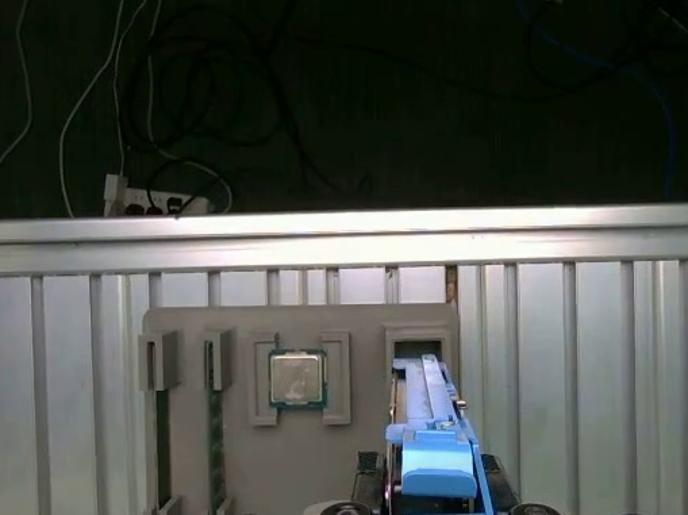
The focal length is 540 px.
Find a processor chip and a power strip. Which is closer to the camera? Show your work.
Processor chip: at (296, 369), depth ~ 33.8 cm
Power strip: at (125, 200), depth ~ 116.2 cm
Comparison: 33.8 < 116.2
Answer: processor chip
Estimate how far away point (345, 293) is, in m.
0.358
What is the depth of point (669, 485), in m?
0.364
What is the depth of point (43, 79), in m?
1.183
